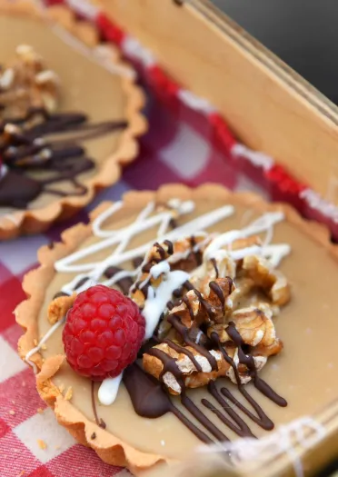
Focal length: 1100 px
Query: I'm about to grab the raspberry located at column 103, row 332. How wide is it?
Result: 0.019 metres
Query: Find the depth of the raspberry located at column 103, row 332.
A) 0.821 metres
B) 0.259 metres
C) 0.462 metres
D) 1.461 metres
Result: B
